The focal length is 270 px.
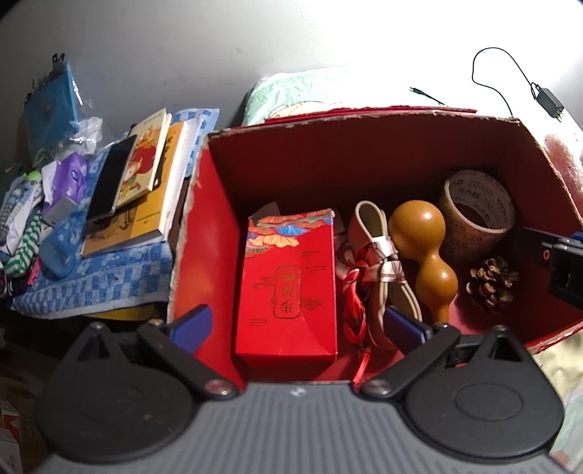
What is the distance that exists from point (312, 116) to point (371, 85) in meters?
0.333

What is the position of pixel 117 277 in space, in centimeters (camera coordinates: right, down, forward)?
(-26.4, 5.1, 32.4)

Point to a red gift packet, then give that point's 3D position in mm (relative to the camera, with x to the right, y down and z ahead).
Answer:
(287, 287), at (-11, 38, 223)

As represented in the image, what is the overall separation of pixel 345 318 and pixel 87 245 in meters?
0.424

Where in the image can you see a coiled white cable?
(387, 275)

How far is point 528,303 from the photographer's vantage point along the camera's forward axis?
19.2 cm

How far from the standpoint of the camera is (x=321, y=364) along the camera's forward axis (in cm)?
22.3

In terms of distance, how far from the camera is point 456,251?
0.246m

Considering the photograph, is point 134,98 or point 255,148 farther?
point 134,98

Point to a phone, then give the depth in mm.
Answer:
(112,177), 366 mm

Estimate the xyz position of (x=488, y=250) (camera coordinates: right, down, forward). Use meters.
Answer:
(0.187, 0.008, 0.225)

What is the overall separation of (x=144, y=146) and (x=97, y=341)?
426 mm

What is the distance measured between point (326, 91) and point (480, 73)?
393 mm

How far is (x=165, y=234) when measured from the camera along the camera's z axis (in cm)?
33.7

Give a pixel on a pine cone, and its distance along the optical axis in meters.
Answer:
(491,284), 0.205 meters

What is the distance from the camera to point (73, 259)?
1.139ft

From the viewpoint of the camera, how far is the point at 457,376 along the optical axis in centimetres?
5.7

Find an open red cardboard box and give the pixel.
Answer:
[204,233]

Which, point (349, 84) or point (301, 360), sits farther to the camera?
point (349, 84)

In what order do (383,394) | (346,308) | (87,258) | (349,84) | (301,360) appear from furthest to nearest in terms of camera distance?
(349,84) > (87,258) > (346,308) > (301,360) > (383,394)

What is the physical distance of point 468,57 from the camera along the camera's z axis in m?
0.417

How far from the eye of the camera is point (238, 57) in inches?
18.20

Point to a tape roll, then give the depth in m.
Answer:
(477, 211), 0.278 m
